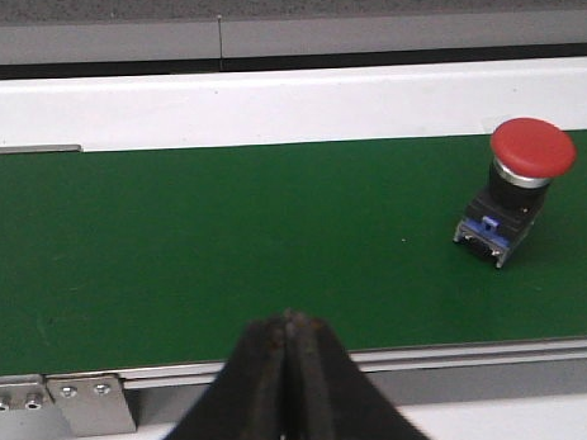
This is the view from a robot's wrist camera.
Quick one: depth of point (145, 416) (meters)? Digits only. 0.346
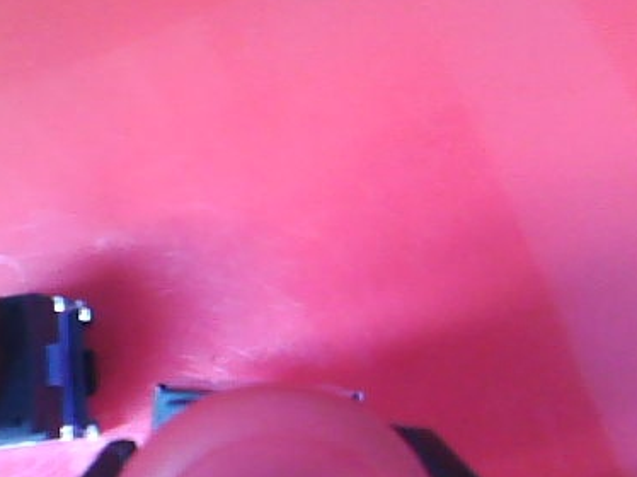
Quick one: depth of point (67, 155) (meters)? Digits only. 0.201
